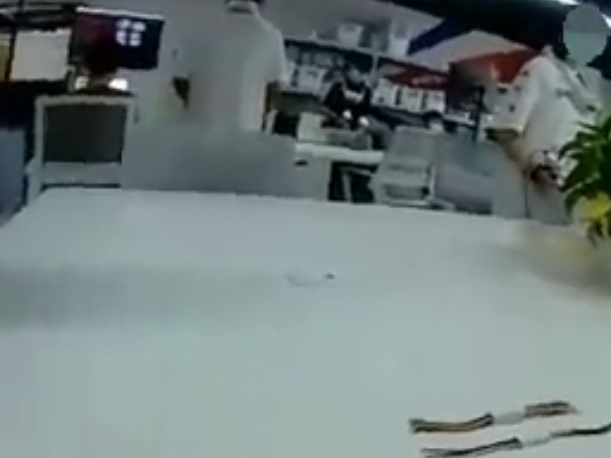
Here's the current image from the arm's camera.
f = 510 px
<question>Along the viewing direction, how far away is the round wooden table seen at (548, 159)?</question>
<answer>I can't answer that: there isn't a round wooden table in the photo.</answer>
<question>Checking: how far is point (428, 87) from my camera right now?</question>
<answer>517.8 centimeters</answer>
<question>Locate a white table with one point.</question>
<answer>(180, 385)</answer>
